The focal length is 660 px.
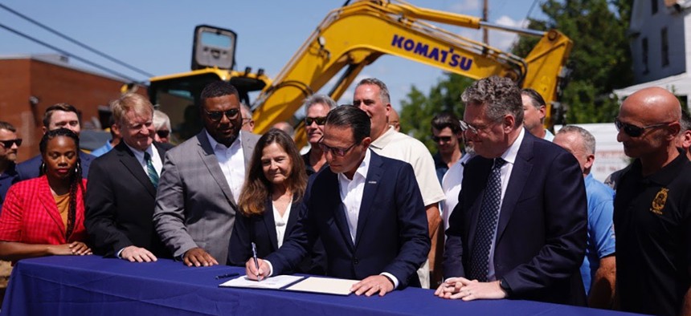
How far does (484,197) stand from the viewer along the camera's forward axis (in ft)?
10.2

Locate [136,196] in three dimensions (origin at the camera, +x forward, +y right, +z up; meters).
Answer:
(4.40, -1.39, -0.26)

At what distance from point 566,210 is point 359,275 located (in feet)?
3.47

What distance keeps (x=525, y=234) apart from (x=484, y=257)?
0.74ft

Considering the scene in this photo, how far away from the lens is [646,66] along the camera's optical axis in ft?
86.7

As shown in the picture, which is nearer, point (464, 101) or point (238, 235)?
point (464, 101)

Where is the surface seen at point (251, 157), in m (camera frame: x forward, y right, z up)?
(4.22, -0.60, 0.00)

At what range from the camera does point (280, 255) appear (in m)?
3.42

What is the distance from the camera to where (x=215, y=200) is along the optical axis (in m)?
4.15

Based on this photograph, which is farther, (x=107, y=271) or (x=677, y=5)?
(x=677, y=5)

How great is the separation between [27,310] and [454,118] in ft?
15.2

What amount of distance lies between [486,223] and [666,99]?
3.18 feet

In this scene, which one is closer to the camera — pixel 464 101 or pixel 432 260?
pixel 464 101

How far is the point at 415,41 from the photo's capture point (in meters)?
9.65

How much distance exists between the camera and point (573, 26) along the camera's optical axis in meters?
27.2

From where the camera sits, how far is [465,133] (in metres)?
3.07

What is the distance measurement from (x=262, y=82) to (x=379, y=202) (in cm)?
738

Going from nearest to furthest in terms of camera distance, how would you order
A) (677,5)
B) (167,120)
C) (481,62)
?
(167,120) → (481,62) → (677,5)

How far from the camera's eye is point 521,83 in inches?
370

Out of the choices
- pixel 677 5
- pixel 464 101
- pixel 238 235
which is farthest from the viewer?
pixel 677 5

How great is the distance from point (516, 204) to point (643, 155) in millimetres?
644

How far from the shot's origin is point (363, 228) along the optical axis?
10.9ft

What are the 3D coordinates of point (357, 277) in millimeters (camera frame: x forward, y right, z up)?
(3316, 62, -602)
